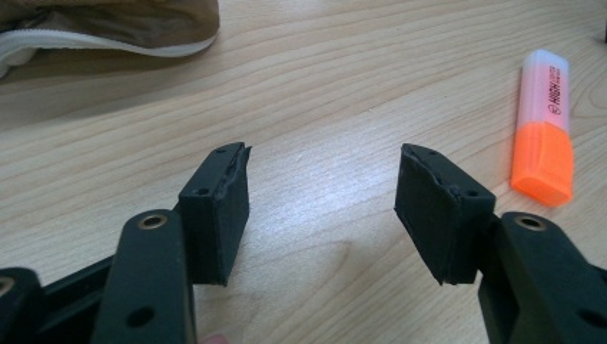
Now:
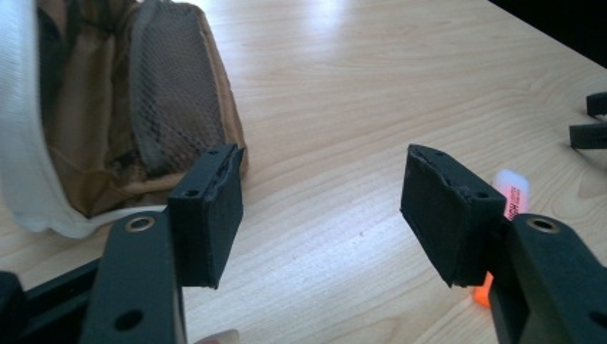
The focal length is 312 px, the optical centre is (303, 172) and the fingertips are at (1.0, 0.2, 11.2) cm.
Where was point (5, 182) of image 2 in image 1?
out of view
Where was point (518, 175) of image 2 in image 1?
[556, 55]
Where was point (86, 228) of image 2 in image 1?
out of view
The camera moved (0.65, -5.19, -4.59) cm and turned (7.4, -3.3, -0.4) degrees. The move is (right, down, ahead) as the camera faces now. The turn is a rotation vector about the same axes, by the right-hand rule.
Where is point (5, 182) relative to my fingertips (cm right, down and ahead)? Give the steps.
Match in image 1: out of view, so can't triangulate
Estimated depth ≈ 12.9 cm
Right of the camera ≈ -12.5 cm
Down from the camera ≈ 0.4 cm
Offset = (right, down, depth) - fingertips = (-12.5, 0.4, 12.9) - (1.0, 0.2, 11.2) = (-13.5, 0.2, 1.7) cm
Would closing now pinch that exact spot? no
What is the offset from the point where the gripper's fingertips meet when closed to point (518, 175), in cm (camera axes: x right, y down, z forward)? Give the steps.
Match in image 1: (556, 55)
Lens distortion: small
With the camera's turn undone = (556, 55) rotated by (-7.4, 3.3, 0.4) degrees = (577, 96)
Parallax in y = 96 - 175 = -79 px
Pixels from centre = 96 - 172 = -76 px
Depth = (focal length * move down - pixels from centre * move ahead) / parallax = (312 * (-5.19) - (-76) * (-4.59)) / (-79) = (-1619.28 - 348.84) / (-79) = -1968.12 / (-79) = 24.9 cm
Right of the camera ≈ 17.4 cm
Down from the camera ≈ 0.3 cm
Offset = (right, down, depth) - fingertips = (17.4, 0.3, 24.9) - (1.0, 0.2, 11.2) = (16.4, 0.1, 13.7) cm
Would closing now pinch that exact spot? no
